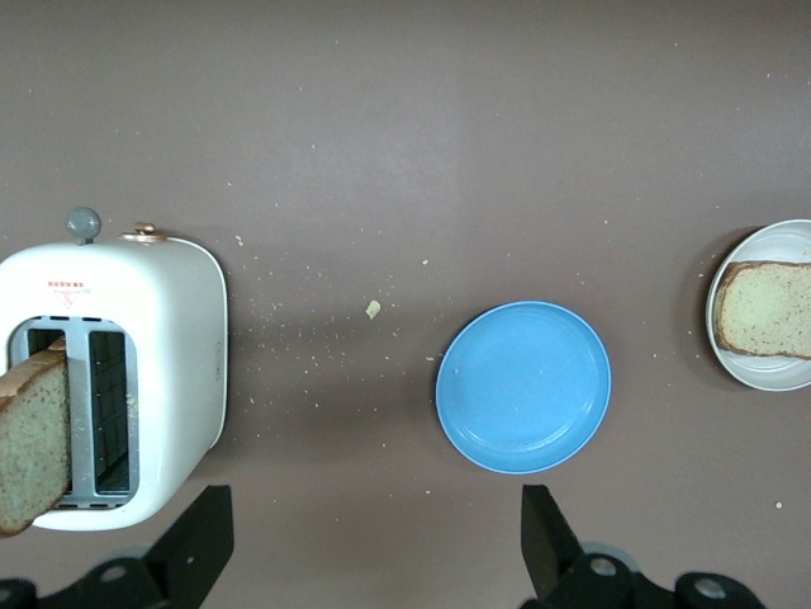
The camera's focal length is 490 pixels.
depth of the toaster
1. 64.6 cm
2. 216.2 cm
3. 35.3 cm
4. 118.2 cm
3. 35.3 cm
Estimate the blue plate's real width, not how big it looks in the image.
1. 52.0 cm
2. 19.9 cm
3. 32.2 cm
2. 19.9 cm
How far into the scene is the blue plate, counting from the camera?
1. 55.6 cm
2. 31.5 cm
1. 55.6 cm
